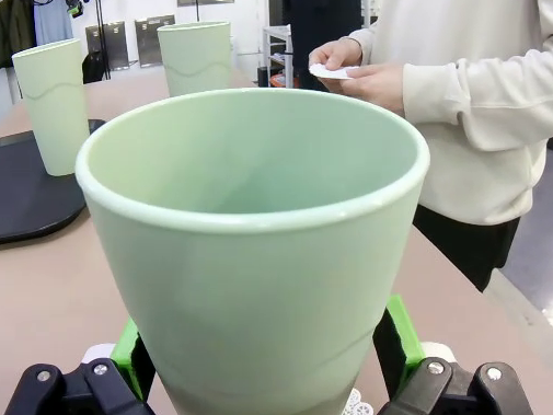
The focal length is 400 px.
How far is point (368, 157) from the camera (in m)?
0.106
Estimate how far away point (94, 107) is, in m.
0.725
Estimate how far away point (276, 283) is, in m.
0.065
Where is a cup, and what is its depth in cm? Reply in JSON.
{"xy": [277, 287], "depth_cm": 6.6}
